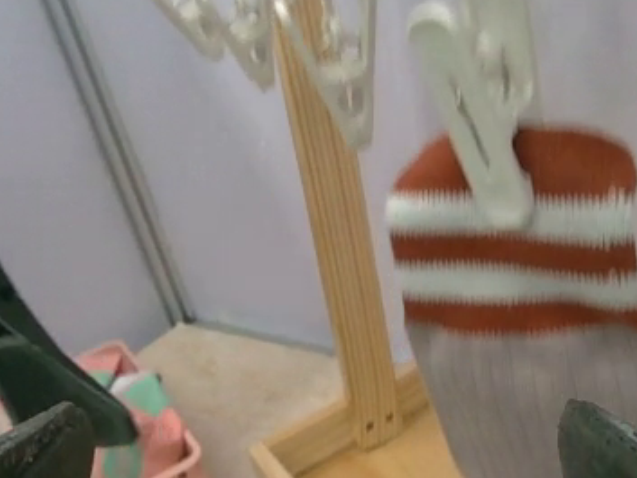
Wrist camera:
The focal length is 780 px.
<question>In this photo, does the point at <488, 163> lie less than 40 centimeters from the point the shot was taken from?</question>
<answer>yes</answer>
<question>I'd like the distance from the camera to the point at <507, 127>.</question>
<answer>17.7 centimeters</answer>
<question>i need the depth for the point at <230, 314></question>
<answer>105.0 centimeters</answer>
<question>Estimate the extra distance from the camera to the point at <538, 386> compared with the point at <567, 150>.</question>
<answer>2.8 centimeters</answer>
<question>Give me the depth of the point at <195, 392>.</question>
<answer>90.3 centimeters</answer>
